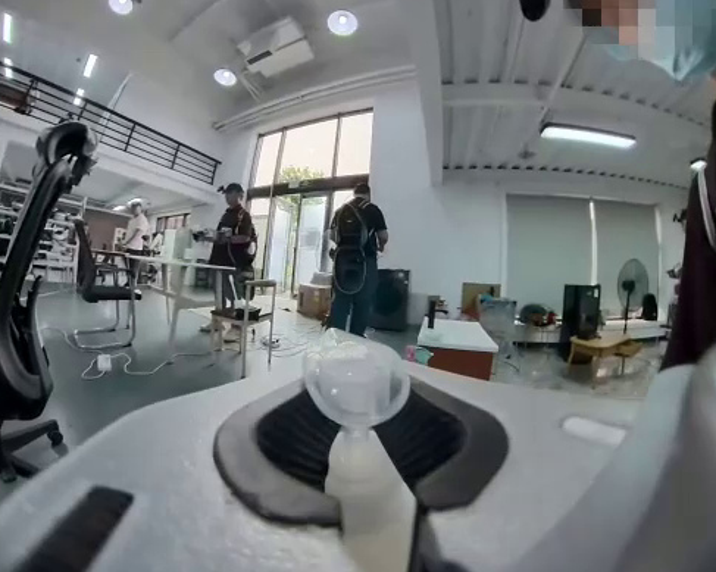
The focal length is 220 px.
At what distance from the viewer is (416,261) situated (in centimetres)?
369.3

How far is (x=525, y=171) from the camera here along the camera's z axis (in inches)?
115.77

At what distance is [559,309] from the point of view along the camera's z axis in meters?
3.02

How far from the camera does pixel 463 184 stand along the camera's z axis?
3358 millimetres

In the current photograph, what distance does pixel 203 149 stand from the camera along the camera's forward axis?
4.76 meters

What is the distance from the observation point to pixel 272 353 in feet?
6.32

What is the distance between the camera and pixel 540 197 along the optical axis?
299.6 cm

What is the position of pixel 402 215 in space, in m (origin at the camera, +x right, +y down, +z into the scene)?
(0.784, -1.232, 3.736)

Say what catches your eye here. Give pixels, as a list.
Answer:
- clear round cap (355, 383)

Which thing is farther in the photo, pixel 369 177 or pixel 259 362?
pixel 369 177

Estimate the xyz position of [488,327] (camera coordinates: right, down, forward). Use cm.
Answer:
(179.8, 60.8, 285.2)

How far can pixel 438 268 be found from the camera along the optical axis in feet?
11.77

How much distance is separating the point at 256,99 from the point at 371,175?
4.01 metres

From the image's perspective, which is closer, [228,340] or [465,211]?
[228,340]

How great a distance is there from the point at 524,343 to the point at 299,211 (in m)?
4.98

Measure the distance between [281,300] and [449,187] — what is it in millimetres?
3881

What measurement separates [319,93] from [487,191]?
4.15 metres

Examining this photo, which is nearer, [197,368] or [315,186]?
[197,368]
